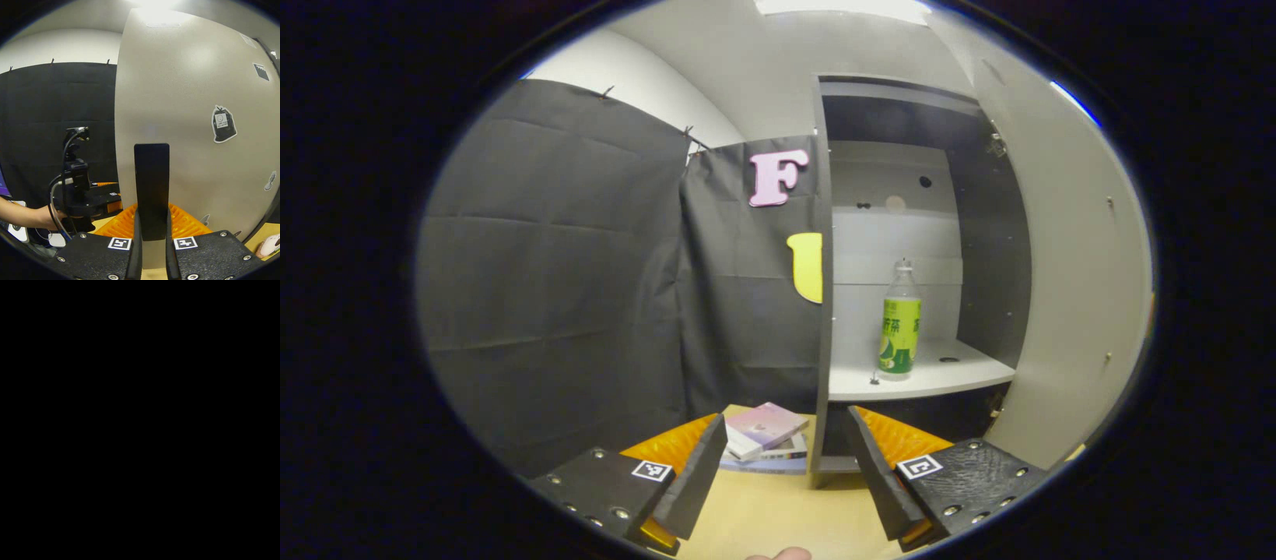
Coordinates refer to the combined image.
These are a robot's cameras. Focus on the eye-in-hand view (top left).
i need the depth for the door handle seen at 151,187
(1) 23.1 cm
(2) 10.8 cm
(2)
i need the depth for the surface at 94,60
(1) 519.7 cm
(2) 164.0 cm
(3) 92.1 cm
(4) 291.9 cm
(3)
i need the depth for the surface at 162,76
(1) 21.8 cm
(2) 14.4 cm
(2)
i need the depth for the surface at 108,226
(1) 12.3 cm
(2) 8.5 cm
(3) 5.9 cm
(2)
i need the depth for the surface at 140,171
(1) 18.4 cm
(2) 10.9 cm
(2)
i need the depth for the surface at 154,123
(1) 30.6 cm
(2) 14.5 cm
(2)
